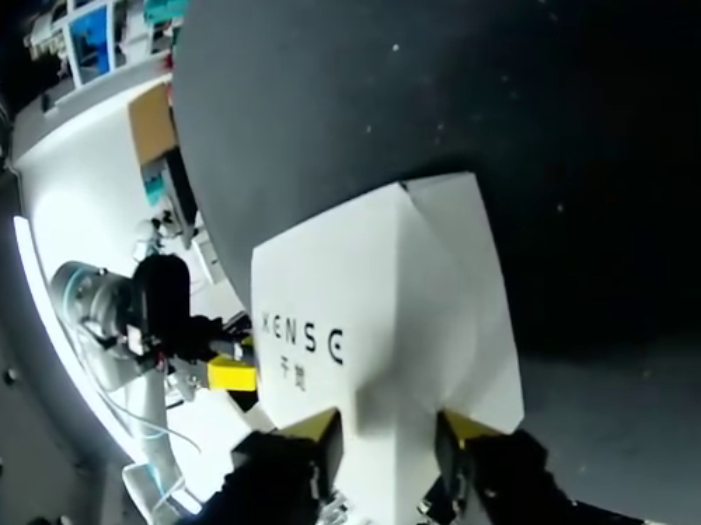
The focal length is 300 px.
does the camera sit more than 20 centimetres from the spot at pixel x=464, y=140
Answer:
nope
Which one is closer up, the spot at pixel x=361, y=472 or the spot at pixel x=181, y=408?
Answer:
the spot at pixel x=361, y=472
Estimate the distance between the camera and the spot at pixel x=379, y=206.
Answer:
10.3 centimetres
